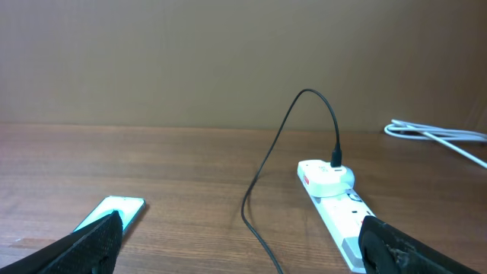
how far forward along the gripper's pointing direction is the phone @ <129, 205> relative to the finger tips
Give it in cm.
~21.7 cm

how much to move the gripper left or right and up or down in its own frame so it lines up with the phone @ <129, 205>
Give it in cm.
16.7 cm to the left / 17.5 cm down

